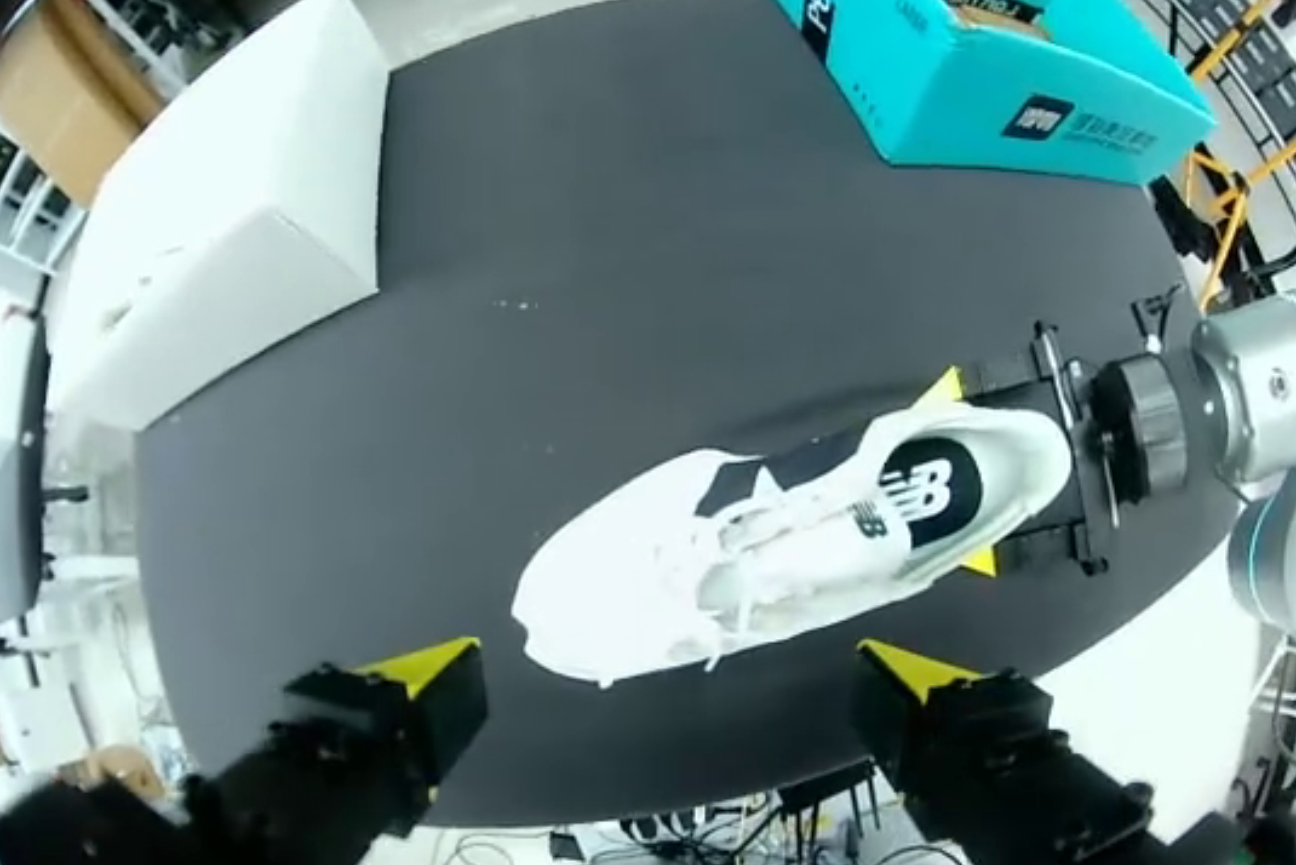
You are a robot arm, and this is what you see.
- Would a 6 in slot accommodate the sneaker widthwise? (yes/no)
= yes
